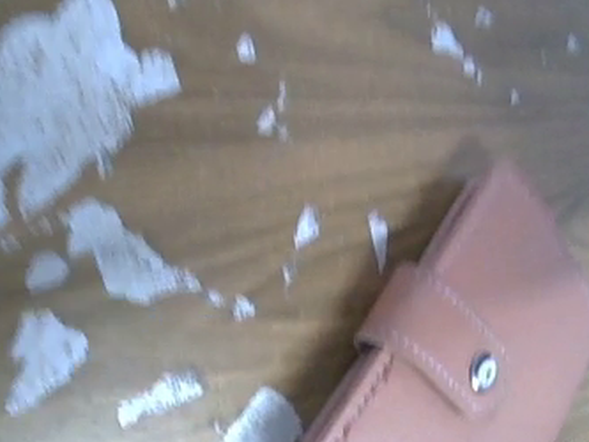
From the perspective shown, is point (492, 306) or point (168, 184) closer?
point (168, 184)

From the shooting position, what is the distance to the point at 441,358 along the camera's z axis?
162 millimetres

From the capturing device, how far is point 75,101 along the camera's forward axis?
0.412 ft

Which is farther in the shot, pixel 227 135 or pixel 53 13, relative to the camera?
pixel 227 135

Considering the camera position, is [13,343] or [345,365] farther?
[345,365]

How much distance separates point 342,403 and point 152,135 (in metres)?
0.071

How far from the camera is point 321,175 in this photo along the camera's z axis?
164 millimetres

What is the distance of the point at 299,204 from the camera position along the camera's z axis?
160mm

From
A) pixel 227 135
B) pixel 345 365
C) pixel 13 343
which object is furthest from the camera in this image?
pixel 345 365

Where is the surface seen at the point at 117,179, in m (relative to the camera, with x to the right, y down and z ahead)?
(-0.034, -0.008, 0.131)

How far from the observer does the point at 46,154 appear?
0.402 feet

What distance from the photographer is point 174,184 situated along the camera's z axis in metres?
0.139

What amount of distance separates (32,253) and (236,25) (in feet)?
0.210

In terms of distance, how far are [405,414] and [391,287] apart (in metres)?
0.030

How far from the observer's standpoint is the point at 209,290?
0.145 metres

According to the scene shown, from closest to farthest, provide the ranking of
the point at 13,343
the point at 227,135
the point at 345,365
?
1. the point at 13,343
2. the point at 227,135
3. the point at 345,365

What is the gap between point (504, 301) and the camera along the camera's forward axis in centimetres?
18.3

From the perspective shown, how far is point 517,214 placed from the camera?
0.629 ft

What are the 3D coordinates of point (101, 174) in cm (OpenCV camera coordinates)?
(-3.6, -0.9, 12.9)

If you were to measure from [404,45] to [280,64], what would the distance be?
42 millimetres

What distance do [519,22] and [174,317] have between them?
0.470 ft

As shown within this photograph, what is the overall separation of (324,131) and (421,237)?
4.4cm

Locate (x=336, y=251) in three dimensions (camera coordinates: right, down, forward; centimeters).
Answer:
(1.0, 0.8, 16.8)
